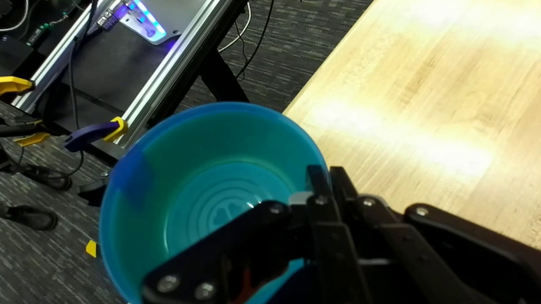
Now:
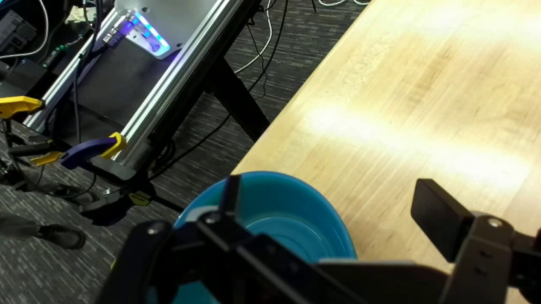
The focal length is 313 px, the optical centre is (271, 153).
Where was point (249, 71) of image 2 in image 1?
[227, 53]
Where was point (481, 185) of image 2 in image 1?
[455, 172]
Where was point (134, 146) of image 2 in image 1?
[135, 130]
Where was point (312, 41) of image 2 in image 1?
[291, 26]
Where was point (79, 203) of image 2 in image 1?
[50, 184]
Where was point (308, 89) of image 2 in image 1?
[312, 87]
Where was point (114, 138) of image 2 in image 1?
[116, 122]
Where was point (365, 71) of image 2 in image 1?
[363, 73]
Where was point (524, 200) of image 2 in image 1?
[486, 184]
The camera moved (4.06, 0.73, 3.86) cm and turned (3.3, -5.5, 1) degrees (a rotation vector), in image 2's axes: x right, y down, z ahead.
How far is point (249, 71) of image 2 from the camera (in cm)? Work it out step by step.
In image 1: (227, 53)
Lens distortion: small
Corrected for the turn = (227, 53) rotated by (-3.3, 5.5, -1) degrees = (256, 74)
Parallax in x = 256 - 249 = 7 px, too small to triangulate
Depth ≈ 168.0 cm
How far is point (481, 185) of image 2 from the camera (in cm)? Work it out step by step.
In image 1: (455, 172)
Lens distortion: small
Corrected for the turn = (455, 172) rotated by (-3.3, 5.5, -1) degrees = (500, 188)
Parallax in x = 500 - 481 = 19 px
Pixels from centre = 500 - 271 = 229 px
Depth = (focal length × move right - pixels from centre × move ahead) / parallax = (313 × 4.06 - 229 × 3.86) / 19 = (1270.78 - 883.94) / 19 = 386.84 / 19 = 20.4 cm
